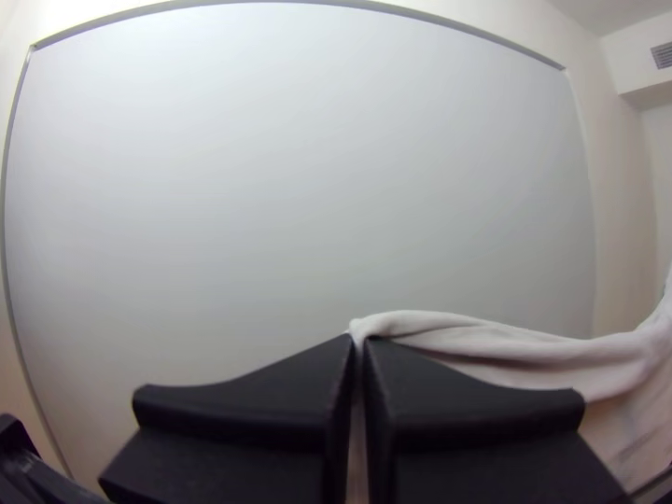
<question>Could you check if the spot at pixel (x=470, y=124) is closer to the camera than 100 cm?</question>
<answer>yes</answer>
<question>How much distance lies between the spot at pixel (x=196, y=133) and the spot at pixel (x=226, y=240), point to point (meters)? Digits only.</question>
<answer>0.240</answer>
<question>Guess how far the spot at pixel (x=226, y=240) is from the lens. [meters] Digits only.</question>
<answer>0.628</answer>
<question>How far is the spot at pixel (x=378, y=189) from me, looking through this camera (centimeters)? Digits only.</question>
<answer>70.6</answer>
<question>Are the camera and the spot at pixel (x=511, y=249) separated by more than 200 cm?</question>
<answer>no</answer>
